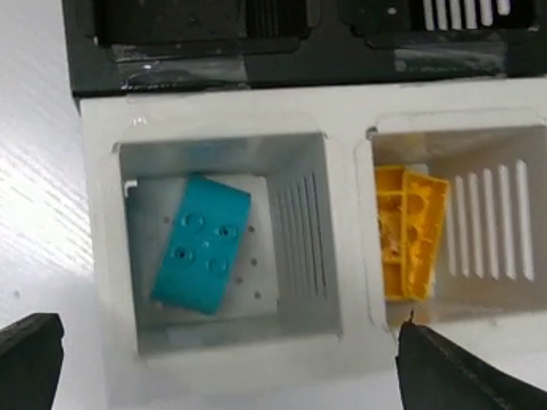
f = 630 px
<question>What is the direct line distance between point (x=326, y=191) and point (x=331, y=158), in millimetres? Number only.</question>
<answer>12</answer>
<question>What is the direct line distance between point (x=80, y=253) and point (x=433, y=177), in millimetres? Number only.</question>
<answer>191</answer>
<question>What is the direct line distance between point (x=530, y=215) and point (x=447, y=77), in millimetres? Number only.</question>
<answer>69</answer>
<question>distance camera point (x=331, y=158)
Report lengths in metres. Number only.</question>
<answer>0.230</answer>
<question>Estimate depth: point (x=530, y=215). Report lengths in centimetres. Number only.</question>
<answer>26.4</answer>
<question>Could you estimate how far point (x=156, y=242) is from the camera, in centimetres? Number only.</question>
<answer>31.6</answer>
